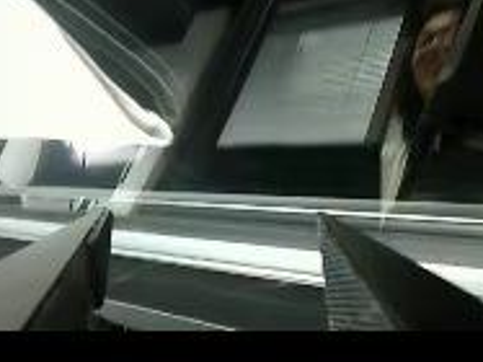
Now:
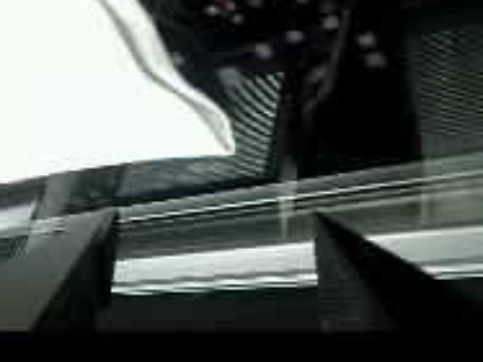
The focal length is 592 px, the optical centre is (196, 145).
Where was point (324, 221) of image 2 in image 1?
on the gripper
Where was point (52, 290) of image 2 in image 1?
on the gripper
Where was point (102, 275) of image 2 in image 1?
on the gripper
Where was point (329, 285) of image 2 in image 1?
on the gripper
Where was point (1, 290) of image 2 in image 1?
on the gripper
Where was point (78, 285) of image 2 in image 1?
on the gripper
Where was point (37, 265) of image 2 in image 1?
on the gripper
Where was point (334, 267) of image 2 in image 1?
on the gripper
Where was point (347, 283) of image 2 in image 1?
on the gripper
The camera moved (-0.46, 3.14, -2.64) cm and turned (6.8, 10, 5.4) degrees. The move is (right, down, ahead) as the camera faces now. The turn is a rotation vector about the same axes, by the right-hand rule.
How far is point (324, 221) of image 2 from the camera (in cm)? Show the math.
Match in image 1: it moves with the camera, so can't triangulate
Depth ≈ 16.0 cm
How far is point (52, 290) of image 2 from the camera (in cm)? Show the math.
Match in image 1: it moves with the camera, so can't triangulate
Depth ≈ 11.4 cm
